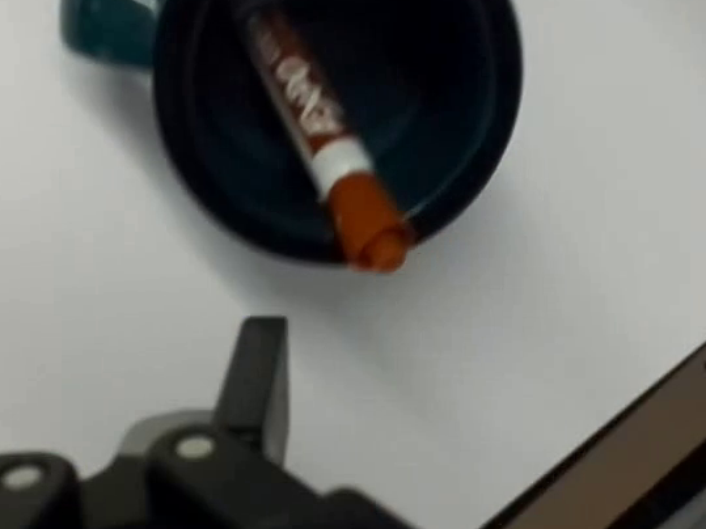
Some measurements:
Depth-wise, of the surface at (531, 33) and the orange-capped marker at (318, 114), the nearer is the orange-capped marker at (318, 114).
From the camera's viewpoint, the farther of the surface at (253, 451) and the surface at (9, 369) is the surface at (9, 369).
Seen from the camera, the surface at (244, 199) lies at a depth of 27.1 centimetres.
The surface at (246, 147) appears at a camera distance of 32.6 centimetres.
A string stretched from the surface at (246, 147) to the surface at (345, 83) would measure 4.3 centimetres.
